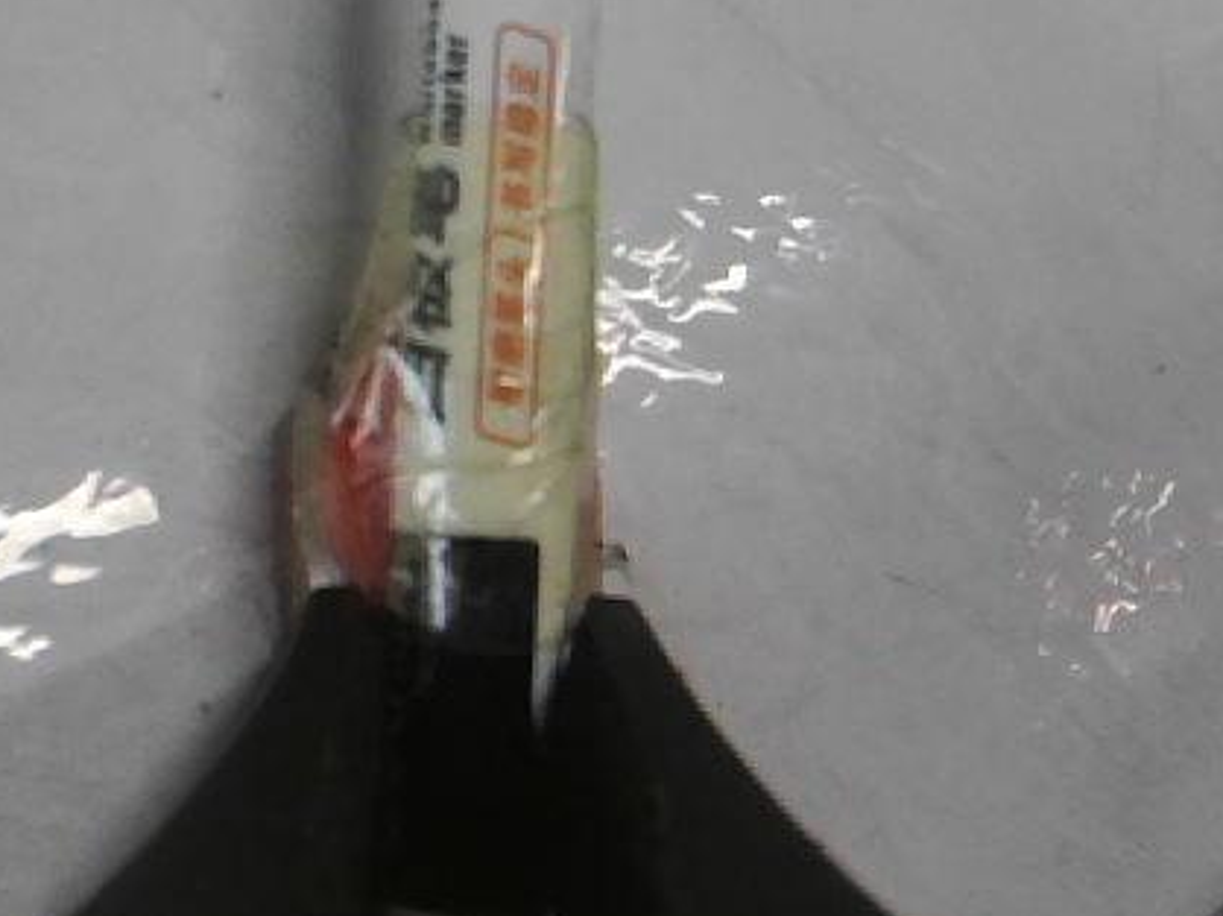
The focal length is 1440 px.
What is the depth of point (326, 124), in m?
0.134
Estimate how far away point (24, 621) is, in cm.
10.9
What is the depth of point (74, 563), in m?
0.112
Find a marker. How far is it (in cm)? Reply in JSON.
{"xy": [449, 422], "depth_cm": 10.6}
